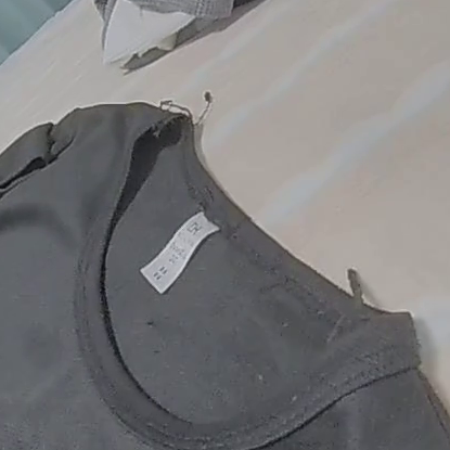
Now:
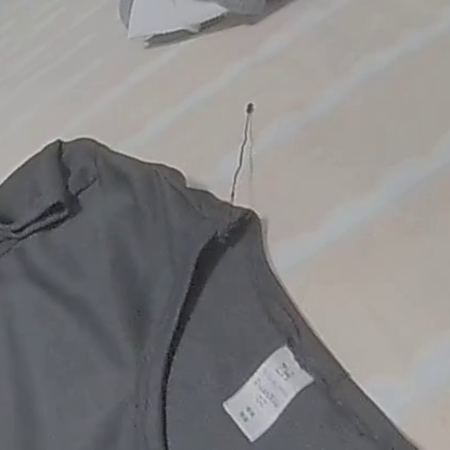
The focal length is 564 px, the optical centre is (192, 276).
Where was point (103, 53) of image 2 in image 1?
[90, 84]
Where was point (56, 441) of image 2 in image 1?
out of view
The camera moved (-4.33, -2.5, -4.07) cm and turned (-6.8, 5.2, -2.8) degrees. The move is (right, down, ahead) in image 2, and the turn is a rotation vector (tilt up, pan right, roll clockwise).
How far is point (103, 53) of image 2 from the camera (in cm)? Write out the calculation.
In image 1: (90, 84)
Lens distortion: too large to triangulate
Estimated depth ≈ 47.7 cm
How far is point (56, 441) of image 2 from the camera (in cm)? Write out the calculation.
In image 1: out of view, so can't triangulate
Estimated depth ≈ 23.3 cm
